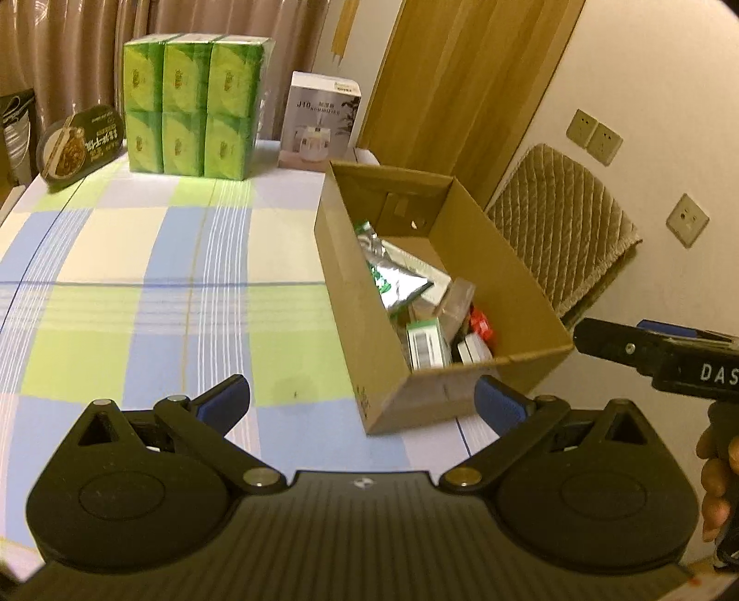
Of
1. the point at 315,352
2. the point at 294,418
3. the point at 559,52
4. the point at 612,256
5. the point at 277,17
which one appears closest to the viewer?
the point at 294,418

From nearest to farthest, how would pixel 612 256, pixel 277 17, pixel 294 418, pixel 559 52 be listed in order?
1. pixel 294 418
2. pixel 612 256
3. pixel 559 52
4. pixel 277 17

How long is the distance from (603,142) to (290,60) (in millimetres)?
1229

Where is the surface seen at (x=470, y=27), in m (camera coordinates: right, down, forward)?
(0.248, -0.623, 0.597)

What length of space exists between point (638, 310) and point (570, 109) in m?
0.55

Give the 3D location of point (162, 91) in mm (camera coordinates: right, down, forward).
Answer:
(-330, -333, 422)

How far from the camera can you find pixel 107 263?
14.98 inches

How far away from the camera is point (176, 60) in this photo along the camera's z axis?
38.6 centimetres

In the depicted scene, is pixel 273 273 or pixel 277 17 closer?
pixel 273 273

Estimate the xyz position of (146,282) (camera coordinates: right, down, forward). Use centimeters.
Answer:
(-28.1, -1.7, 38.3)

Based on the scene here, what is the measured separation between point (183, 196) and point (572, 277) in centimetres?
82.5

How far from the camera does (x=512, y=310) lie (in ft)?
1.35

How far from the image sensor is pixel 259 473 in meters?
0.06

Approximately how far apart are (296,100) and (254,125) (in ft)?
0.30

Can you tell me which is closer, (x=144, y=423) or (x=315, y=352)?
(x=144, y=423)

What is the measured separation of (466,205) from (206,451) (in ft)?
1.63

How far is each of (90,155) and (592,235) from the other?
42.18 inches

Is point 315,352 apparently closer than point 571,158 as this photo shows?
Yes

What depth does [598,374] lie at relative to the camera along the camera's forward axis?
701mm

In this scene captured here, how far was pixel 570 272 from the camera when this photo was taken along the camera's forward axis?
0.71 m

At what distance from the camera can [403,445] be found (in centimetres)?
33.6

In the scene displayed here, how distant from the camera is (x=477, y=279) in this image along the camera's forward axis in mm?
479

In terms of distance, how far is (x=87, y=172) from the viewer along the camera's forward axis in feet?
1.55
